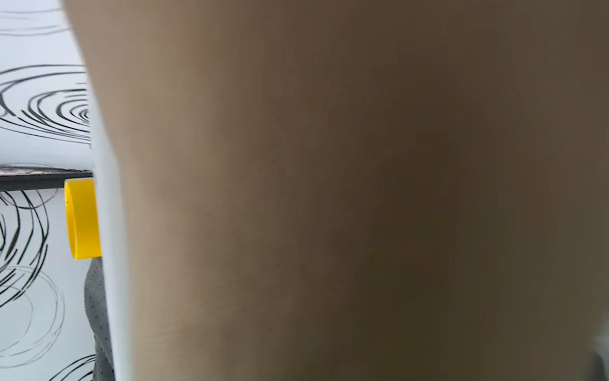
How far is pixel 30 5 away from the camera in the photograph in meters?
0.22

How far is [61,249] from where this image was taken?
76.8 centimetres

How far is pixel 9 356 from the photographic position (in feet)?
2.26

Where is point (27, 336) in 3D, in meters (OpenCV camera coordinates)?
(-0.623, 0.305, 0.712)

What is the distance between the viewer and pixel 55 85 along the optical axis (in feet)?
1.14

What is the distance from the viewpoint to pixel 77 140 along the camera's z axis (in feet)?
1.83

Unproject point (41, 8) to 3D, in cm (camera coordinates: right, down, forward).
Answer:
(-18.1, -11.6, 22.9)

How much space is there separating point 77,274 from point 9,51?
0.66 meters

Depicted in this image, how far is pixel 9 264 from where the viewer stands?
70.5cm

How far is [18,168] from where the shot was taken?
72.9 centimetres

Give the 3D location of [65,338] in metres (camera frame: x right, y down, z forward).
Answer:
(-0.566, 0.324, 0.758)

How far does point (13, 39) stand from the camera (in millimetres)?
260

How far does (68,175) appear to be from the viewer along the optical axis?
78.5cm
